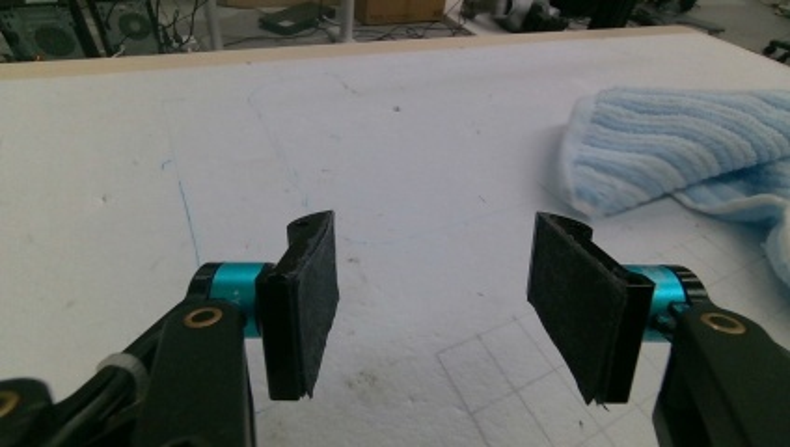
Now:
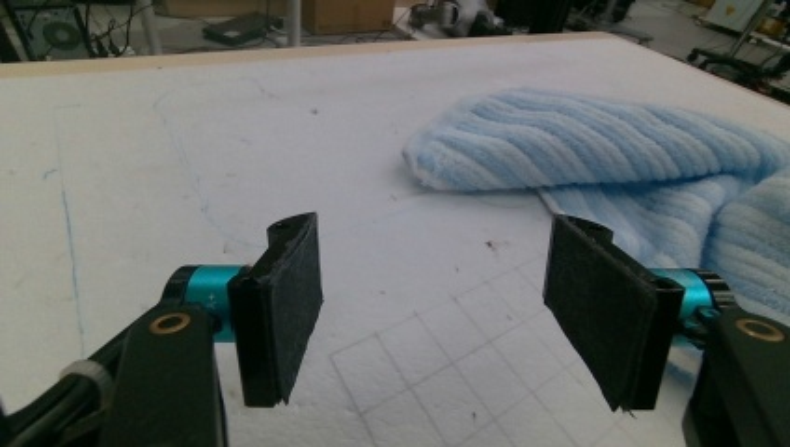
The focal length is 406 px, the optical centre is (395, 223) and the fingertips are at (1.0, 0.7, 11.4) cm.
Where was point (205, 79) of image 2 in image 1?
[291, 74]
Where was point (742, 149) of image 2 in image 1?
out of view
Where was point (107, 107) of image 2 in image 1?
[206, 101]
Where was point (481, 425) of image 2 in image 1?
[589, 434]
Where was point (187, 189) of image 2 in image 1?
[287, 183]
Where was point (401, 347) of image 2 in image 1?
[503, 350]
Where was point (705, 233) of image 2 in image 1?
out of view
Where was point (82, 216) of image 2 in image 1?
[199, 206]
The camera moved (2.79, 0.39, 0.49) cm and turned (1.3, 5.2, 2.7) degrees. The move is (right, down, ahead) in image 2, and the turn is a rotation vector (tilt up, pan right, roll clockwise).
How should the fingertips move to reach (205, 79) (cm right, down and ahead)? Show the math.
Same point in image 1: (291, 74)
Lens distortion: small
Without the rotation = (291, 74) rotated by (-1.3, -5.2, -2.7) degrees = (245, 86)
Shift in x = 245 − 205 = 40 px
Pixels from centre = 245 − 395 = -150 px
Depth = (focal length × move right − pixels from centre × move ahead) / shift = (406 × 2.79 − (-150) × 0.49) / 40 = (1132.74 − (-73.5)) / 40 = 1206.24 / 40 = 30.2 cm
Right of the camera ≈ -14.2 cm
Down from the camera ≈ -10.9 cm
Offset = (right, down, depth) − fingertips = (-14.2, -10.9, 30.2) − (1.0, 0.7, 11.4) = (-15.2, -11.6, 18.8) cm
Between the fingers? no
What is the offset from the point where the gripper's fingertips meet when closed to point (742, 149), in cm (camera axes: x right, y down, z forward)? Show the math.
Same point in image 1: out of view, so can't triangulate
Depth ≈ 22.4 cm
Right of the camera ≈ 19.4 cm
Down from the camera ≈ -4.1 cm
Offset = (right, down, depth) − fingertips = (19.4, -4.1, 22.4) − (1.0, 0.7, 11.4) = (18.4, -4.8, 11.0) cm
Between the fingers? no
